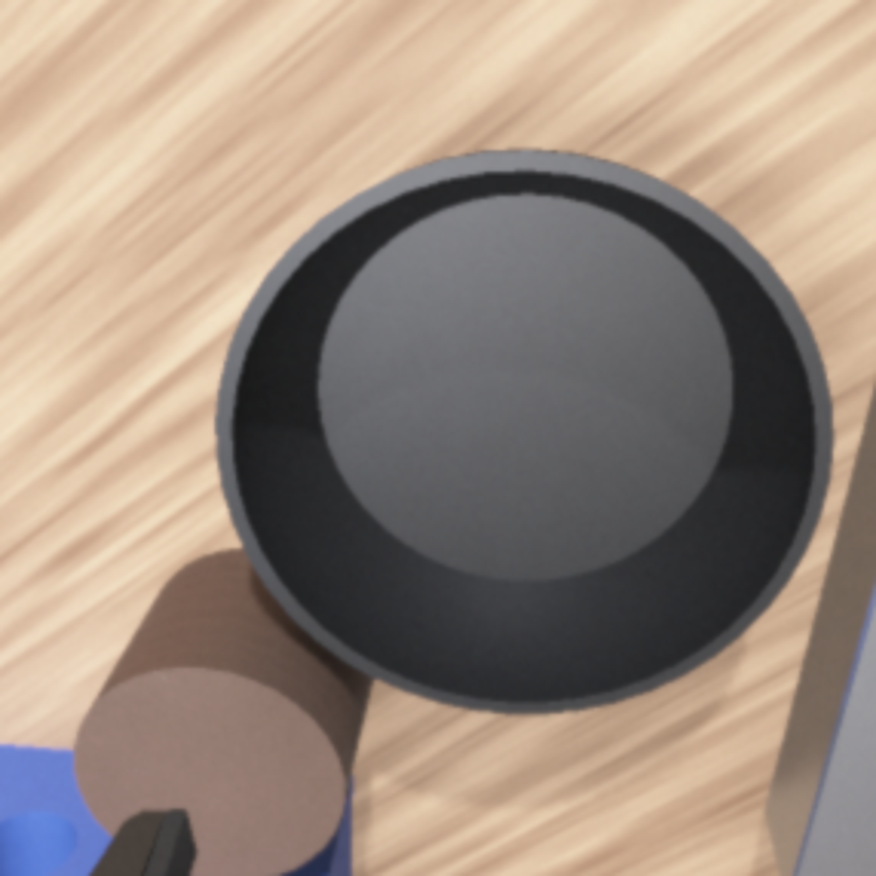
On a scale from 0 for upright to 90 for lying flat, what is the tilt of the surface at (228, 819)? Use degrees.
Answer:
90 degrees.
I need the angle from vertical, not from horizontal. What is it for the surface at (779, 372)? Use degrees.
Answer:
18 degrees.
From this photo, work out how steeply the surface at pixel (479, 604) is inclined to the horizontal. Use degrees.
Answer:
65 degrees.
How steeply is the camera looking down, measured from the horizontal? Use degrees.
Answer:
66 degrees.
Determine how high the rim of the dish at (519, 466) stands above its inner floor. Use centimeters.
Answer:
1.8 cm.
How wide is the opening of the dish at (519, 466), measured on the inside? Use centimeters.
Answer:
6.2 cm.
